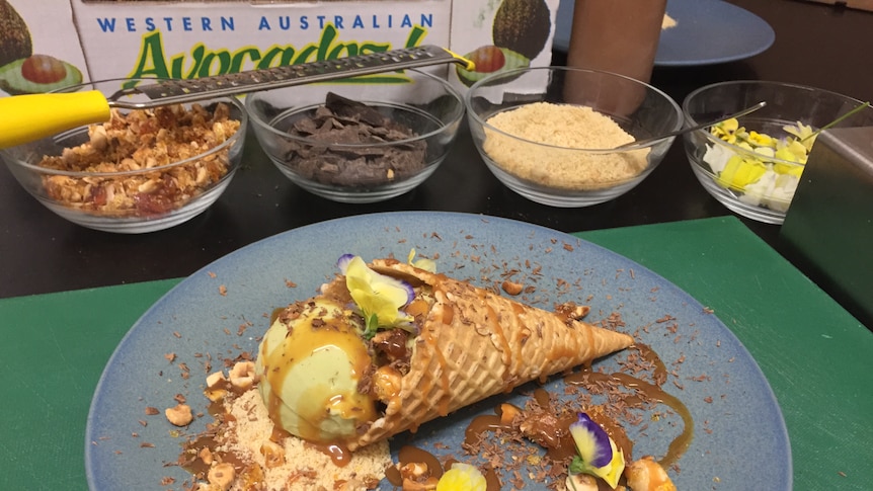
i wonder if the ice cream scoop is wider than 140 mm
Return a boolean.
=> false
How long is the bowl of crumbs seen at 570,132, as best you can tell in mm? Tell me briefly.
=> Roughly 120 mm.
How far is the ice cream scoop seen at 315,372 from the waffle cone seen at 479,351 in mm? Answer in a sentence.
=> It comes to 68 mm.
